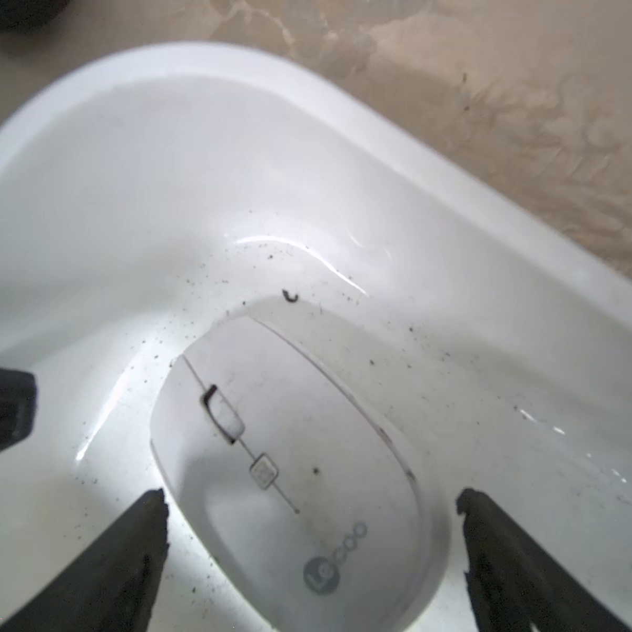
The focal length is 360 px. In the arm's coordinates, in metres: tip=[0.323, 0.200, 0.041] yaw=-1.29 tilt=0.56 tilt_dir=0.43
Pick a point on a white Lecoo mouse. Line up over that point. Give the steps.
White Lecoo mouse: pixel (295, 465)
Going straight down, the gripper lands at: (316, 515)
Gap right in the image ~ -0.006 m
Gap up in the image ~ 0.012 m
Image right, in the arm's axes = (cos(yaw), sin(yaw)) = (cos(-1.29), sin(-1.29)) = (0.277, -0.961)
Image up, in the arm's axes = (-sin(yaw), cos(yaw)) = (0.961, 0.277)
Move = gap right * image right + gap up * image up = -0.006 * (0.277, -0.961) + 0.012 * (0.961, 0.277) = (0.010, 0.009) m
Target = tip + move = (0.323, 0.200) + (0.010, 0.009) = (0.333, 0.209) m
Distance to move = sqrt(0.010**2 + 0.009**2) = 0.013 m
Lined up to begin with (within 0.02 m)? 0.013 < 0.02, so yes
